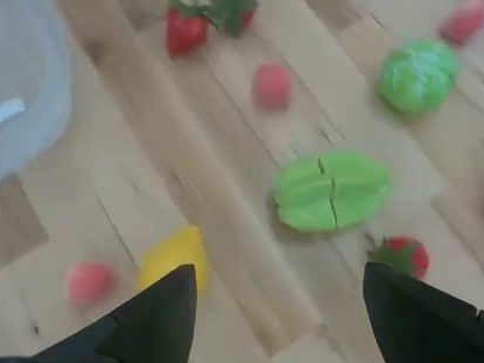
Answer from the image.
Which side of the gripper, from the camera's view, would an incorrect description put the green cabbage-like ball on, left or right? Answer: Left
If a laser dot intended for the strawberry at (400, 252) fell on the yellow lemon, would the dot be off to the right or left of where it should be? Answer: Left
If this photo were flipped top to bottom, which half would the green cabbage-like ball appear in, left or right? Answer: Right
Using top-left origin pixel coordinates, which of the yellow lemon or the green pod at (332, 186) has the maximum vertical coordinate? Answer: The yellow lemon
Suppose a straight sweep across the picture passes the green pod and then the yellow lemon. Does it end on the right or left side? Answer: Left
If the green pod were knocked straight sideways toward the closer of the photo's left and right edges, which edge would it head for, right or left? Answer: Right
